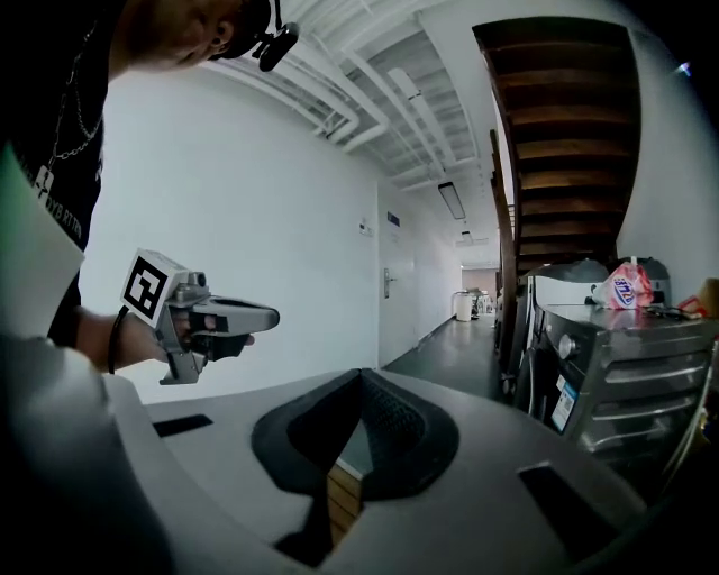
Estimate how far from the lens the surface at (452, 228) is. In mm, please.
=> I'd say 3991 millimeters.
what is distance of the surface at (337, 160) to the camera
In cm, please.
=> That's 131.4 centimeters.
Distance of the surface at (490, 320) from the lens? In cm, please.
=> It's about 421.4 centimeters away.
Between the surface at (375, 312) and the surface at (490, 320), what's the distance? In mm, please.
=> It's about 4454 millimeters.
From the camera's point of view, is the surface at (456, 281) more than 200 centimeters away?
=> Yes.
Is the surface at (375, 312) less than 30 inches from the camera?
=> No.
